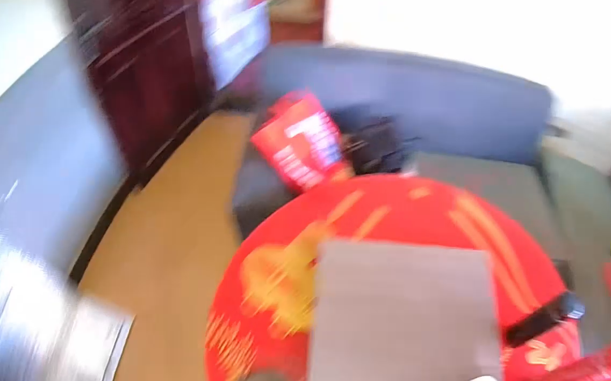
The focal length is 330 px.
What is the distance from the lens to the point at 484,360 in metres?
0.564

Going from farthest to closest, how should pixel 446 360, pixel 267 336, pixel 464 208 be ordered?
1. pixel 464 208
2. pixel 267 336
3. pixel 446 360

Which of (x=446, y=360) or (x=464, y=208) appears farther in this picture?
(x=464, y=208)

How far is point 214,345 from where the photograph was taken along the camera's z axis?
25.32 inches

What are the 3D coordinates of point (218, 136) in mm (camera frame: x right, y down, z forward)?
(-500, -318, 1840)

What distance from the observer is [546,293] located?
0.637 m

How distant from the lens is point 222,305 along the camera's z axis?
2.330ft

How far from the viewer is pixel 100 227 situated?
1424 millimetres

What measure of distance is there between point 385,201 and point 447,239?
195 millimetres

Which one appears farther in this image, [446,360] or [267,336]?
[267,336]

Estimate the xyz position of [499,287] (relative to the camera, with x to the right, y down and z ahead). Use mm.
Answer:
(459, 221, 662)

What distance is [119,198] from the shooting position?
1535 mm

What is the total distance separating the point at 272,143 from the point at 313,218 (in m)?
0.314

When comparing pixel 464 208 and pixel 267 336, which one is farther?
pixel 464 208

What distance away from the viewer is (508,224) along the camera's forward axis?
0.791 metres

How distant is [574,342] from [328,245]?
2.302ft

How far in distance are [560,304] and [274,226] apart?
2.233 ft

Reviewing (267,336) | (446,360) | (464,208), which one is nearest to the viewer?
(446,360)

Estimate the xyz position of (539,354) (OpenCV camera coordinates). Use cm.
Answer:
(55.3, 37.8, 56.5)

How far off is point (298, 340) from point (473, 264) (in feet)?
1.467

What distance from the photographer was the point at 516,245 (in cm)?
73.2

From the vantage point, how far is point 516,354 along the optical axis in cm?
58.1

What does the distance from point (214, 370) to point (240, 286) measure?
0.208m
